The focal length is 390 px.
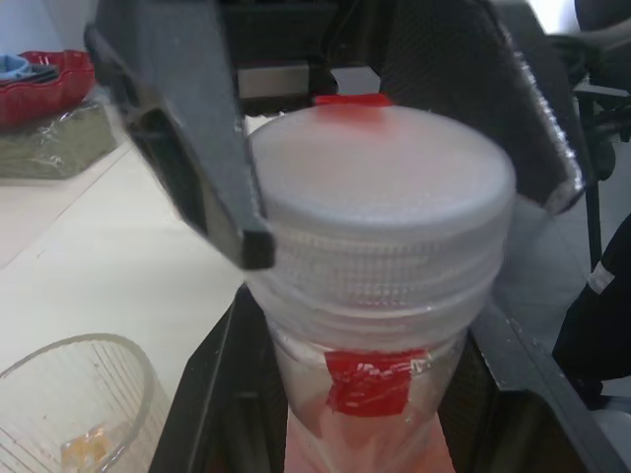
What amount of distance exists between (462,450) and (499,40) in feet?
0.21

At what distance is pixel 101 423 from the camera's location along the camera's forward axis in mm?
184

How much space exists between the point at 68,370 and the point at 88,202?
318mm

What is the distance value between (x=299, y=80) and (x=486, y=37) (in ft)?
0.17

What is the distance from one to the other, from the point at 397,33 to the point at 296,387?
77 mm

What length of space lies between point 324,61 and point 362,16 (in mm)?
14

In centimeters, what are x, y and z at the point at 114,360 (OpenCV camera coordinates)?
(-8.8, 5.5, 17.0)

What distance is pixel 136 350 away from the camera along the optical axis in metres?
0.16

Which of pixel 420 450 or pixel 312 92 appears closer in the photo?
pixel 420 450

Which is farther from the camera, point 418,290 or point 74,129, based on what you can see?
point 74,129

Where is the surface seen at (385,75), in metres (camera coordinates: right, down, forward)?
(0.018, -0.040, 0.098)

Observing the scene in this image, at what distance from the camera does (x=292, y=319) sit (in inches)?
2.23

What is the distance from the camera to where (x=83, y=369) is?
0.557 feet

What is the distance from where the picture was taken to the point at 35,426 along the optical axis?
0.16m

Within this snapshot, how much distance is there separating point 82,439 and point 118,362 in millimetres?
45

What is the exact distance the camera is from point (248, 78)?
0.10 metres

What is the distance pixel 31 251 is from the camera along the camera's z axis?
36.7 centimetres

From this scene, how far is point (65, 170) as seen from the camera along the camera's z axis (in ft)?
1.55

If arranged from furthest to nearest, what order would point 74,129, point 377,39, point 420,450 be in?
point 74,129 → point 377,39 → point 420,450

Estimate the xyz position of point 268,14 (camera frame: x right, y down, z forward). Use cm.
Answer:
(-1.0, -5.0, 8.8)

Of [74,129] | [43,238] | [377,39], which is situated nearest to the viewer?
[377,39]

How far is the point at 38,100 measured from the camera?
1.422 ft

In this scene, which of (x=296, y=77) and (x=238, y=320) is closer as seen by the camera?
(x=238, y=320)
